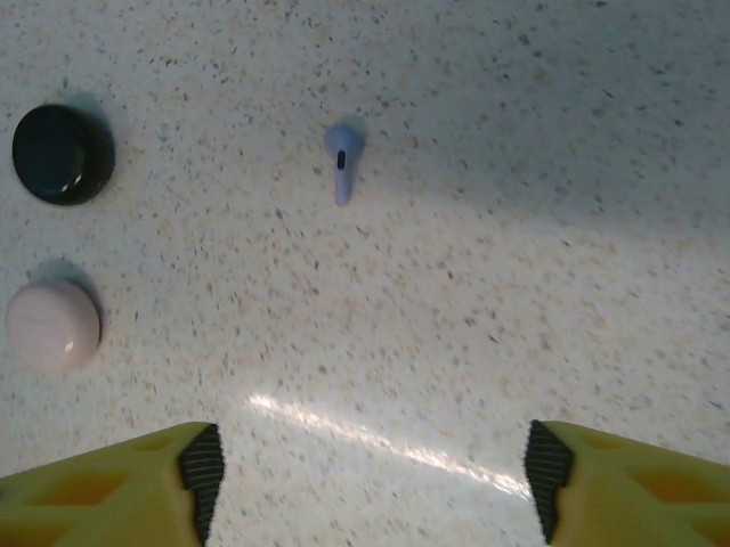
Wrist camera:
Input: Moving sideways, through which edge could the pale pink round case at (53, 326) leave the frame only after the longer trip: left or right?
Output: right
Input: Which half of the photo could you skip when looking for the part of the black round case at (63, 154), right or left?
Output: right
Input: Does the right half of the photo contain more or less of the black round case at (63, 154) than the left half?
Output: less
